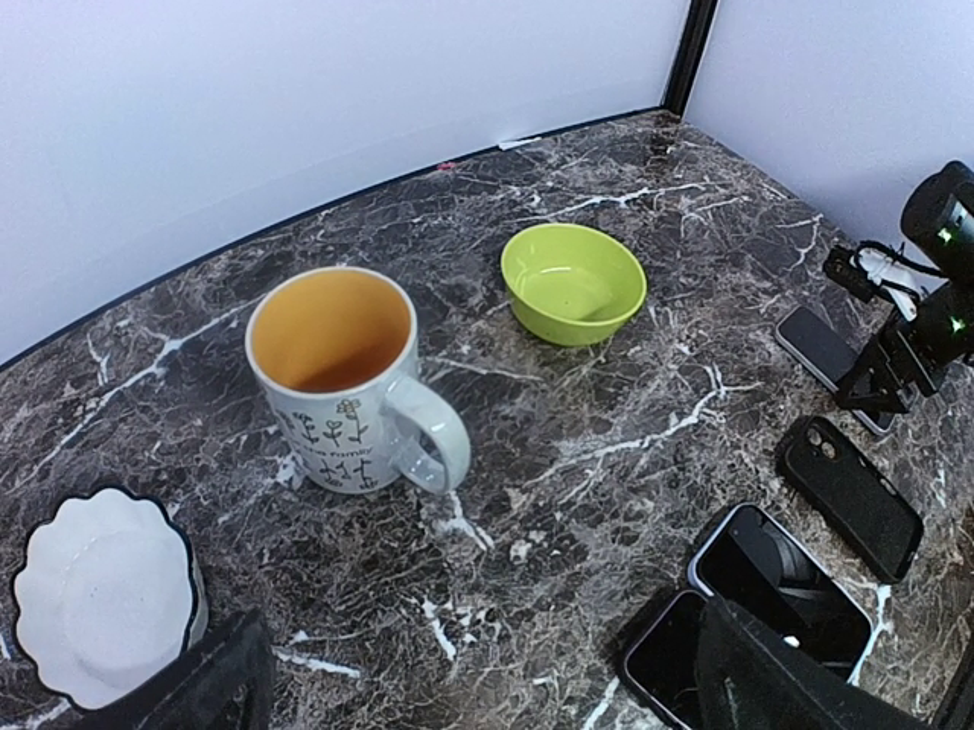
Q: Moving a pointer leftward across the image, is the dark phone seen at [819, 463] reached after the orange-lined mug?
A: no
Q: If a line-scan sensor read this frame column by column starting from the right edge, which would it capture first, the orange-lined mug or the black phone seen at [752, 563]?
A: the black phone
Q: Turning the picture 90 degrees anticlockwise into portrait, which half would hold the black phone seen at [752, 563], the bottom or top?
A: top
